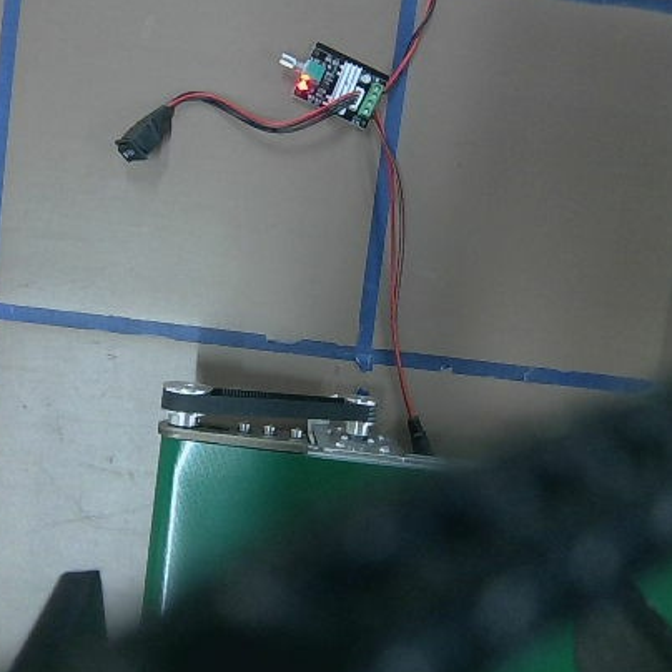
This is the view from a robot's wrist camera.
the small circuit board located at (328, 75) distance from fingertips (cm) ... 36.4
